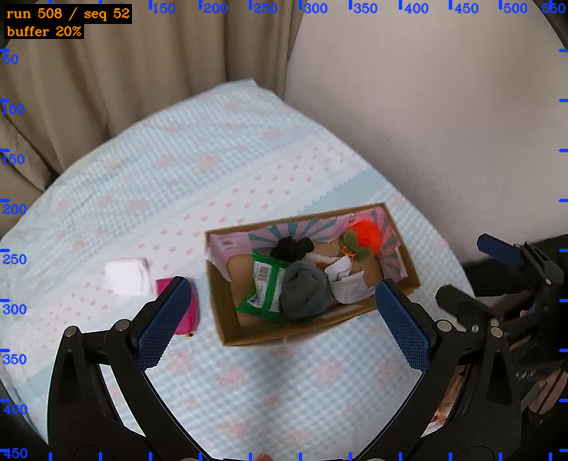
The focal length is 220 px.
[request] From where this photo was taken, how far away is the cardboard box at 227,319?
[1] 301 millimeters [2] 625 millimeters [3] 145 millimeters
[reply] 1
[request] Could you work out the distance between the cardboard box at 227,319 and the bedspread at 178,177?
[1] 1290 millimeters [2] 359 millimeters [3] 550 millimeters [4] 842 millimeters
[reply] 2
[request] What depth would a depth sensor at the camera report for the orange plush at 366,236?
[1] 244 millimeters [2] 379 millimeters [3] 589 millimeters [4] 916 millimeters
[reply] 2
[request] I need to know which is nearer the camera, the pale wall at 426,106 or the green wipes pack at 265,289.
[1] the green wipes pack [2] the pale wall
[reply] 1
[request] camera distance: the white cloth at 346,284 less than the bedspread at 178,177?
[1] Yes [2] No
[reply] 1
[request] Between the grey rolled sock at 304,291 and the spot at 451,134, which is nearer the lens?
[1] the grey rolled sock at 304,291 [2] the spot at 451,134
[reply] 1
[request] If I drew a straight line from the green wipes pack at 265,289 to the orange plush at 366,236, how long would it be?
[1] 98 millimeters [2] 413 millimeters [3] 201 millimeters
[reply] 3
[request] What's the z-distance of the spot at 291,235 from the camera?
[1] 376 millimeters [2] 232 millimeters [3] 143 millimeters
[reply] 1
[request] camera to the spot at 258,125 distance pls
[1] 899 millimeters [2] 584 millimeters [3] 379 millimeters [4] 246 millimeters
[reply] 2
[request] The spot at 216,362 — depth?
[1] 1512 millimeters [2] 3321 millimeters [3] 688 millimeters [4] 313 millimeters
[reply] 4
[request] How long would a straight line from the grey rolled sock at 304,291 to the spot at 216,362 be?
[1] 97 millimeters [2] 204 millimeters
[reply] 2
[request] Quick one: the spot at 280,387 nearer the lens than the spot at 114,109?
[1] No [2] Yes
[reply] 2
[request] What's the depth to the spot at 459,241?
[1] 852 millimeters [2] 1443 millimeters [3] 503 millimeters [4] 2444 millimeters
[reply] 3
